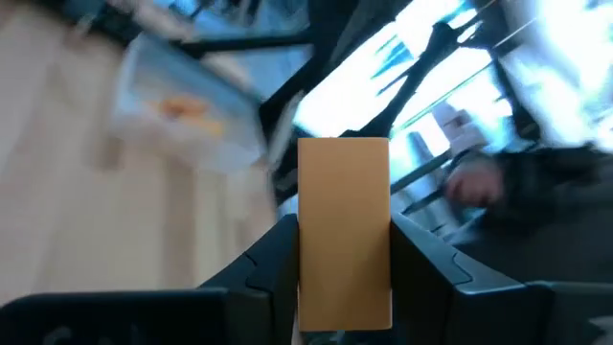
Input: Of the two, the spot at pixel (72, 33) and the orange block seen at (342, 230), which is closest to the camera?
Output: the orange block seen at (342, 230)
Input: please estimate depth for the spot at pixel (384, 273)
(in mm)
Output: approximately 92 mm
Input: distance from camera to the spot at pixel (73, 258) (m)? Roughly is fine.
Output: approximately 0.26 m
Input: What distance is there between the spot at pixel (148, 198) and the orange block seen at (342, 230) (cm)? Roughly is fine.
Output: approximately 31 cm
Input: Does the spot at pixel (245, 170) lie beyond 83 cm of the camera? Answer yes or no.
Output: no
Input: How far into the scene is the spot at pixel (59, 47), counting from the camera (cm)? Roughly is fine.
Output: approximately 36 cm
